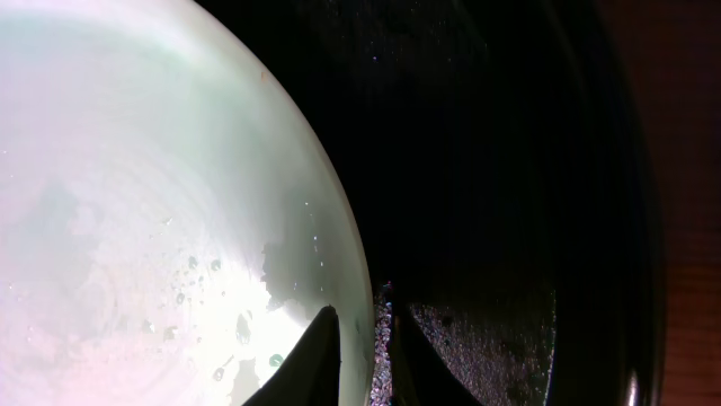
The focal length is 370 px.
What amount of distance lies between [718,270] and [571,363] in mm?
47

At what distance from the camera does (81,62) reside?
0.10 metres

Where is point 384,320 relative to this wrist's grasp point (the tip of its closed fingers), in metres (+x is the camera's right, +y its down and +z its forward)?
(0.008, 0.000, 0.012)

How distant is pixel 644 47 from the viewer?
0.09 m

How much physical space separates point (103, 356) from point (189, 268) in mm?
40

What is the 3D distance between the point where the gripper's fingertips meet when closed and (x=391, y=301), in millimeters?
16

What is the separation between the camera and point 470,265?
0.337ft

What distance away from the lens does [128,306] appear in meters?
0.11

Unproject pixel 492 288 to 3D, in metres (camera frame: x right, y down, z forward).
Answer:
(0.038, 0.024, 0.103)

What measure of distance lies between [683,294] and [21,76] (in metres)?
0.19

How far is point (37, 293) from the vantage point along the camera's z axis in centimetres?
10.8

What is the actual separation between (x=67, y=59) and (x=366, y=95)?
81mm

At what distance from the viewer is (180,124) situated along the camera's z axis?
0.10 metres

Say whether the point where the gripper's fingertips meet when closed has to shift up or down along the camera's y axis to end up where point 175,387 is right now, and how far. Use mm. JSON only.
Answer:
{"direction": "down", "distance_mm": 22}

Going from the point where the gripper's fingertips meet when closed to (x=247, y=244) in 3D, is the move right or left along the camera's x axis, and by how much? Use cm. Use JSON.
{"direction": "left", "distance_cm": 3.1}

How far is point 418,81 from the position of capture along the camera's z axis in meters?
0.10

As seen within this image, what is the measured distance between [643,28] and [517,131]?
0.04 m

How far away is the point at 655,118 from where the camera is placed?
95 mm

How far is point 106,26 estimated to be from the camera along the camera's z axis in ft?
0.31

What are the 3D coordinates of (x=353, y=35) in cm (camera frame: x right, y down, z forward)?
(-0.1, -4.3, 9.5)

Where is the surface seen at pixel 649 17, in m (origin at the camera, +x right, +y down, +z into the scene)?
(0.073, -0.046, 0.091)

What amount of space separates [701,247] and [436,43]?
9.2cm
